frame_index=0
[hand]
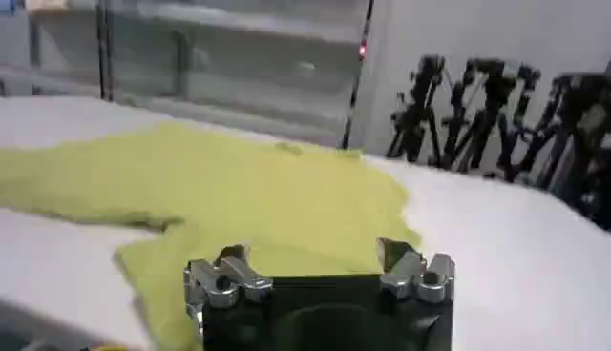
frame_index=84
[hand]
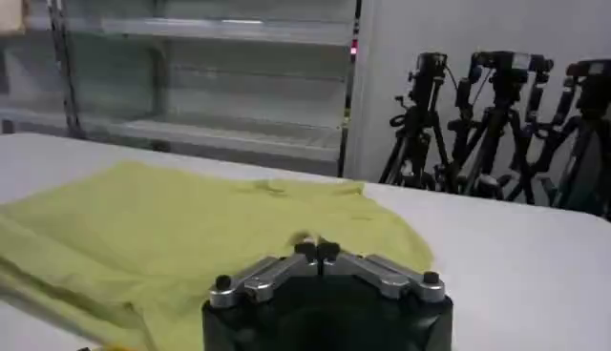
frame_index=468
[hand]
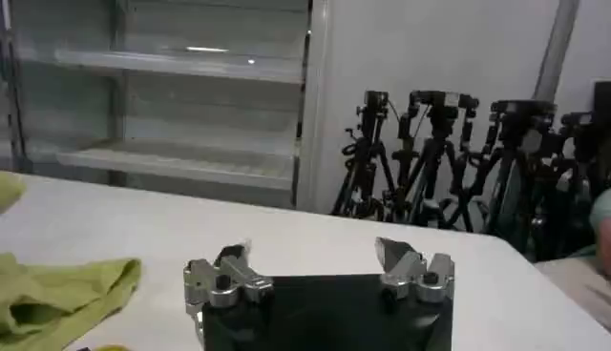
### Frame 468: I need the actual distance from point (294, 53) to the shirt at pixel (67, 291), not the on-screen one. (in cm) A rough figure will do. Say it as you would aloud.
One hundred twenty-eight centimetres.

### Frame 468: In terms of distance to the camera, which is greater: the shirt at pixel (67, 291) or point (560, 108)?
Point (560, 108).

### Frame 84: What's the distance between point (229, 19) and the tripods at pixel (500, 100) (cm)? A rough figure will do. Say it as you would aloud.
One hundred thirteen centimetres.

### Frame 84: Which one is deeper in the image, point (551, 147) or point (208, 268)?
Point (551, 147).

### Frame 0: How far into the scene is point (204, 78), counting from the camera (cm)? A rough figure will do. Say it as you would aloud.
One hundred thirty-two centimetres.

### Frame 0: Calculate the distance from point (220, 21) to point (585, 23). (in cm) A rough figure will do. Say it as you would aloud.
One hundred twenty-seven centimetres.

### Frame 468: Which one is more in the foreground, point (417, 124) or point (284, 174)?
Point (284, 174).

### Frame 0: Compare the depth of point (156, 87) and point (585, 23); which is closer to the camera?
Point (585, 23).

